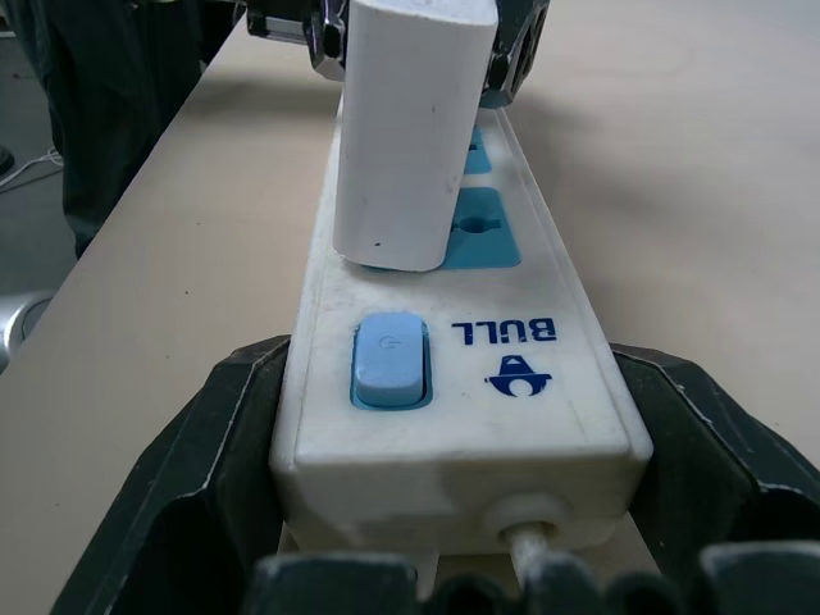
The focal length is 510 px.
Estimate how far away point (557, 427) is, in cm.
7.1
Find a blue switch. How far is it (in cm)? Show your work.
Location: (388, 359)
Edges: (354, 360), (423, 360)
Size in the image = 423 - 354 = 69 px
True size ≈ 1.0 cm
Distance from the camera = focal length * true size / size in the image = 510 * 1.0 / 69 = 7.4 cm
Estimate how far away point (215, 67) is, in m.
0.269
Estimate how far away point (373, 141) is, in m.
0.079
